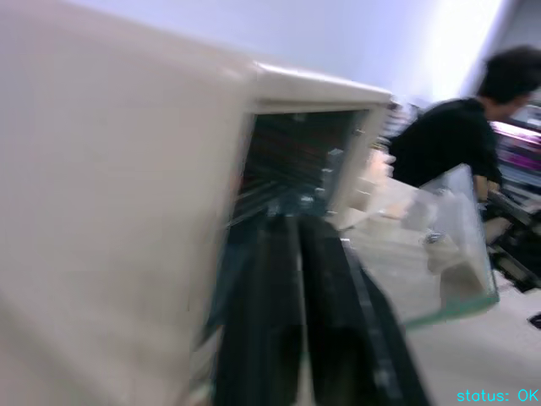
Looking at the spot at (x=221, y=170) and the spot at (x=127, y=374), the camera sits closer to the spot at (x=221, y=170).
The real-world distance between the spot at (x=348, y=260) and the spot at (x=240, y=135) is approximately 6.1 cm.
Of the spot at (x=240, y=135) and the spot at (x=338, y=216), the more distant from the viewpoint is the spot at (x=338, y=216).
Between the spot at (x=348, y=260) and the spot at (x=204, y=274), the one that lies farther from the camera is the spot at (x=204, y=274).
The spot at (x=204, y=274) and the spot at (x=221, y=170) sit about 4.2 cm from each other.
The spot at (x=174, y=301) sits 13.6 cm from the camera.
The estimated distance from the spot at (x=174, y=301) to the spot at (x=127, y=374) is 6.2 cm.
